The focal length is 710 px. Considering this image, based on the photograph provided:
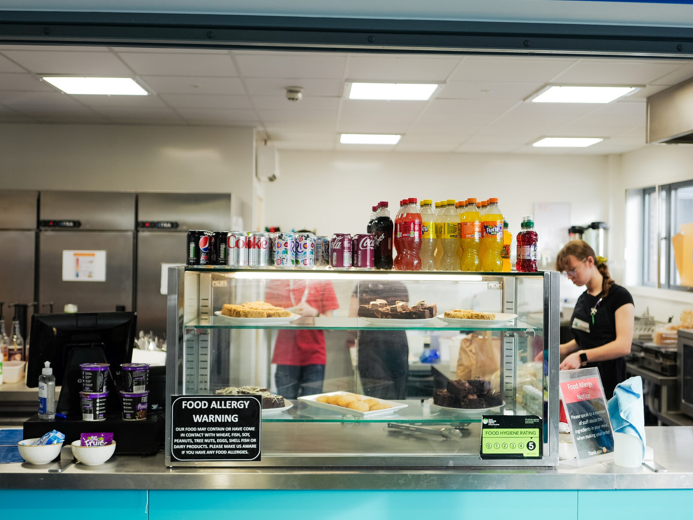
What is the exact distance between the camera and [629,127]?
20.7 feet

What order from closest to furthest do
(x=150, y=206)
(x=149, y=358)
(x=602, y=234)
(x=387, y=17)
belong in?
1. (x=387, y=17)
2. (x=149, y=358)
3. (x=150, y=206)
4. (x=602, y=234)

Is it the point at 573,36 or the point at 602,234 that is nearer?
the point at 573,36

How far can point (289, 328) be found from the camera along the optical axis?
229cm

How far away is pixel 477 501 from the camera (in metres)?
2.15

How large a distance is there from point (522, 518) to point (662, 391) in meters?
3.70

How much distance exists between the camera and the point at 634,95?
500 centimetres

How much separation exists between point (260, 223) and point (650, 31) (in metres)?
6.25

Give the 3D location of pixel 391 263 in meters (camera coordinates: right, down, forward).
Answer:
(0.15, 0.01, 2.31)

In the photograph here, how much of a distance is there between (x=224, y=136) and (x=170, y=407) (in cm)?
484

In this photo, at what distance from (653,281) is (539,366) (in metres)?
5.86

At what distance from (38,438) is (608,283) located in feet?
10.0

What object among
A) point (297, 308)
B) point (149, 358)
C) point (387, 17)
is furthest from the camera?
point (149, 358)

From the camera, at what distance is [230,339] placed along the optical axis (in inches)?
93.5

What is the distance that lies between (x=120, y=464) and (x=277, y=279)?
75 cm

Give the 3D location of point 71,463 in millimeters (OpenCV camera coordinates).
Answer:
(-847, 628, 2234)

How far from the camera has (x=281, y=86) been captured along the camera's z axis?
16.6 ft

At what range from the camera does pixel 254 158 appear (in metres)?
6.89

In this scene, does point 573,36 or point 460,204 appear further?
point 460,204

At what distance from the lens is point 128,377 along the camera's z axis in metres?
2.38

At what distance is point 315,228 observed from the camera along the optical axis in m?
8.23

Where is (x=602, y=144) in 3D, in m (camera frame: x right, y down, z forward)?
(2.70, -1.22, 7.31)

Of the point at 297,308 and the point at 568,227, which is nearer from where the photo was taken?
the point at 297,308
